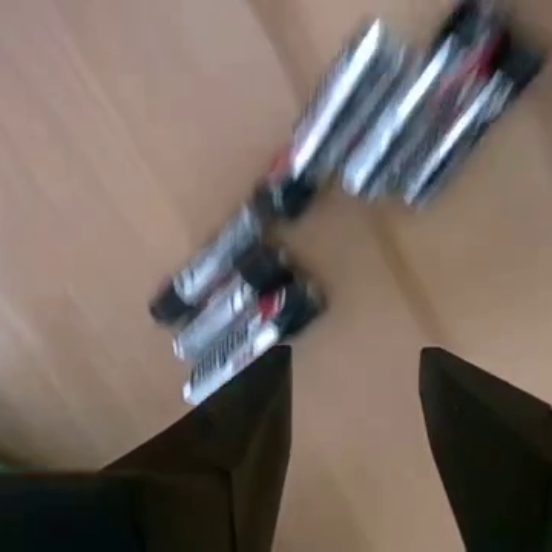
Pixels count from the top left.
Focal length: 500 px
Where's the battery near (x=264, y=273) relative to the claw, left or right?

left

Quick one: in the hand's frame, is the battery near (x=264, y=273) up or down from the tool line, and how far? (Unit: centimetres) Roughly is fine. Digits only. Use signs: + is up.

+1

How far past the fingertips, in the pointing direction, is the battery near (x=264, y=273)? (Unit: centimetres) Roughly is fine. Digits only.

3

